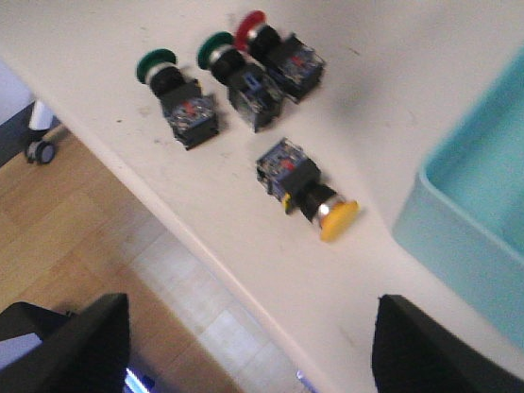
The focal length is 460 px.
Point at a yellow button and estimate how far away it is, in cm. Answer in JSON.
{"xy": [342, 214], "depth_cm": 34.1}
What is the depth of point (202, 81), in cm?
41.9
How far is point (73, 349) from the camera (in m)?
0.086
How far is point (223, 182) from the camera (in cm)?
38.4
